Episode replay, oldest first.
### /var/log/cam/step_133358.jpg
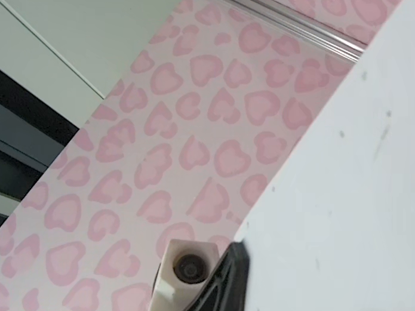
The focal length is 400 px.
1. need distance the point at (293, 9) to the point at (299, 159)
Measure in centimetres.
77.9
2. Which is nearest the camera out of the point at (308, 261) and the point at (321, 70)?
point at (308, 261)
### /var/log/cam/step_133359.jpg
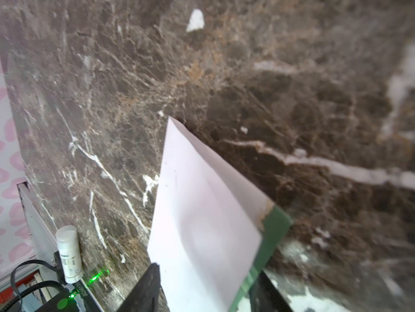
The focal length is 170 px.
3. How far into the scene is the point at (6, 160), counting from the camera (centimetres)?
39.8
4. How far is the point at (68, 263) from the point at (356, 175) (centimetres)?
37.3
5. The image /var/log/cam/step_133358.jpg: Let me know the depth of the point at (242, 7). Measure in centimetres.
88.8
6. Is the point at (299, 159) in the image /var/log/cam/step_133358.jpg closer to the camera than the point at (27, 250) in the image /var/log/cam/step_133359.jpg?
yes
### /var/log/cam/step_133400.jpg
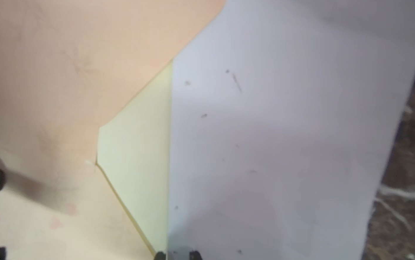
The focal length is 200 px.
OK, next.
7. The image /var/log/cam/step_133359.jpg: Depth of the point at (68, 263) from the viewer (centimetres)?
26.7
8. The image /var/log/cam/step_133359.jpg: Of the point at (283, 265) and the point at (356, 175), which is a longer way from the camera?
point at (283, 265)
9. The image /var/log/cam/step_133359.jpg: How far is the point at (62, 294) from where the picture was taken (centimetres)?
31.7
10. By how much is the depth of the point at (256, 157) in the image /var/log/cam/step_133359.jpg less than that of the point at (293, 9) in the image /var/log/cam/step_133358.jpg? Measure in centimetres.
73.4
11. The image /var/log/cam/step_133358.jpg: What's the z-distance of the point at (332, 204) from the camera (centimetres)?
9.3
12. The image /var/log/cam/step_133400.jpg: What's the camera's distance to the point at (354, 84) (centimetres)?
8.7
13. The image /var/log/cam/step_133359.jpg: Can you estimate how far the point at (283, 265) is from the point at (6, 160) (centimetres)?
60.1
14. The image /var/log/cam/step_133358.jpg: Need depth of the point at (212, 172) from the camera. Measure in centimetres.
78.4
